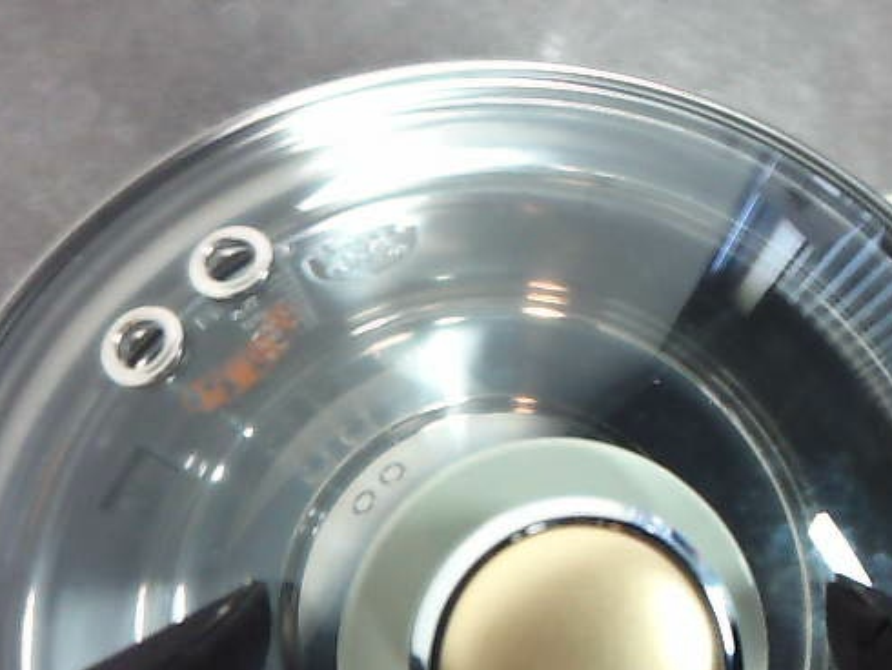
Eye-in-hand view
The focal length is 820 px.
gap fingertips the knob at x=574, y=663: 0.8 inches.
